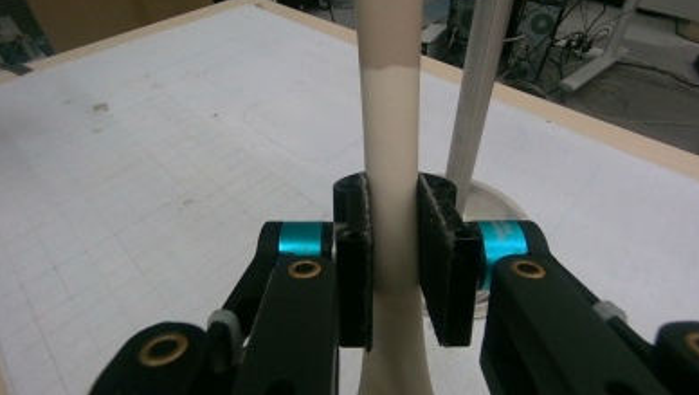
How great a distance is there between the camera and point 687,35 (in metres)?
1.992

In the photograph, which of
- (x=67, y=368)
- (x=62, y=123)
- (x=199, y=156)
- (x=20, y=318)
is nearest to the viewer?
(x=67, y=368)

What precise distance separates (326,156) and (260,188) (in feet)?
0.251

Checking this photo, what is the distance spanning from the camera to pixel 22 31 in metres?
1.860

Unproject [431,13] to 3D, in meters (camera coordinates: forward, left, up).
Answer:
(2.357, -0.499, 1.119)

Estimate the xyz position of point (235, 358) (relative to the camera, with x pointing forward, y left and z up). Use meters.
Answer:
(0.065, 0.019, -0.027)

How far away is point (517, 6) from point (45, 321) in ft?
6.399

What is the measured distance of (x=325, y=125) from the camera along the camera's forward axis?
0.440m

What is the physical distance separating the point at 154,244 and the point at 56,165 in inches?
7.23

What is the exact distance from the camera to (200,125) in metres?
0.451

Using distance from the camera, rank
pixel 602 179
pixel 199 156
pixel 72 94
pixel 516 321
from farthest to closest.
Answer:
pixel 72 94
pixel 199 156
pixel 602 179
pixel 516 321

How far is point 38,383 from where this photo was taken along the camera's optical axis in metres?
0.250

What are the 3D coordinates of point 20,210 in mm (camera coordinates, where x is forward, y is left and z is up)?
(364, 307, -12)

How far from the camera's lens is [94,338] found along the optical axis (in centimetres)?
27.0

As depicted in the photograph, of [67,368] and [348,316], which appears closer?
[348,316]

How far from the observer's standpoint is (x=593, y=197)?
1.139 ft

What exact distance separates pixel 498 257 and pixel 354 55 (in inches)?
21.14

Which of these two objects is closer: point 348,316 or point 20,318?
point 348,316

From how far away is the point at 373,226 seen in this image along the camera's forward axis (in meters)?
0.107

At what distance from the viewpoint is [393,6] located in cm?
8.1

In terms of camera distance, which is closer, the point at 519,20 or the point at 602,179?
the point at 602,179

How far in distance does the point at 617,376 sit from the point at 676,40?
2673 mm

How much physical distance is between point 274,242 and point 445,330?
0.130ft
